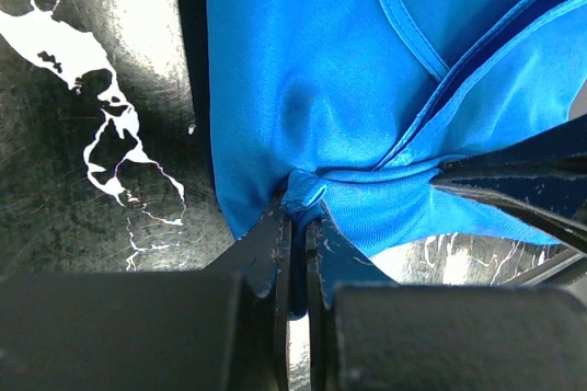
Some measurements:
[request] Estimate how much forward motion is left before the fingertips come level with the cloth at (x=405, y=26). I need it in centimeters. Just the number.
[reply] 6.1
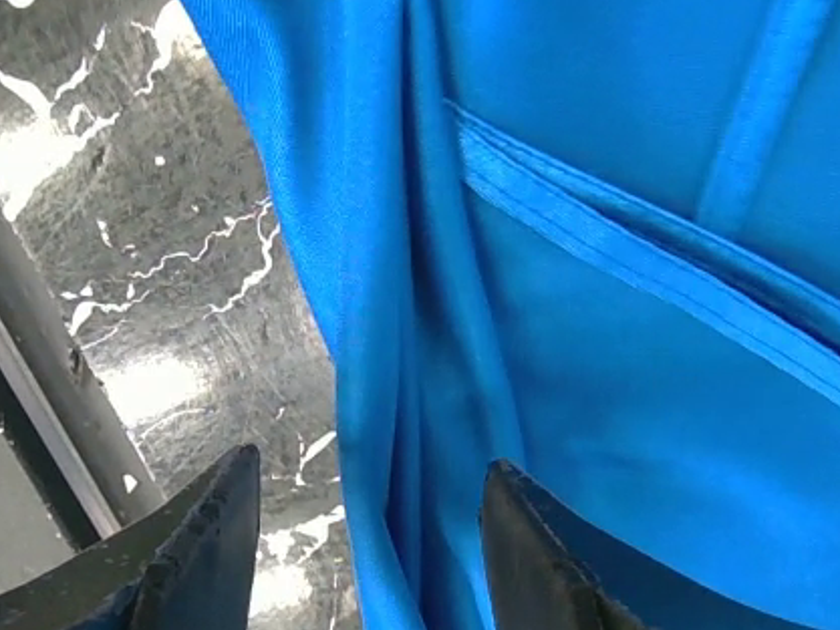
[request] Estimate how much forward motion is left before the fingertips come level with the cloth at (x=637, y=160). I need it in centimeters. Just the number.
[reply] 4.5
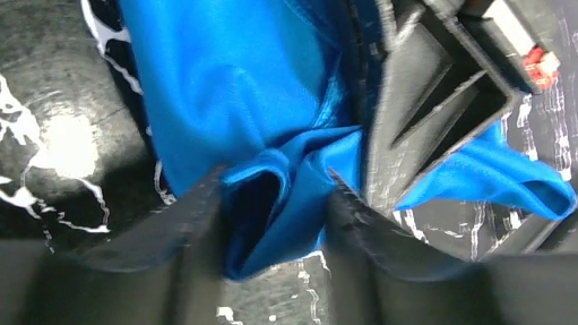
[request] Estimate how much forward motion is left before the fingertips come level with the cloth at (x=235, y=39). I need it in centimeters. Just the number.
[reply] 4.8
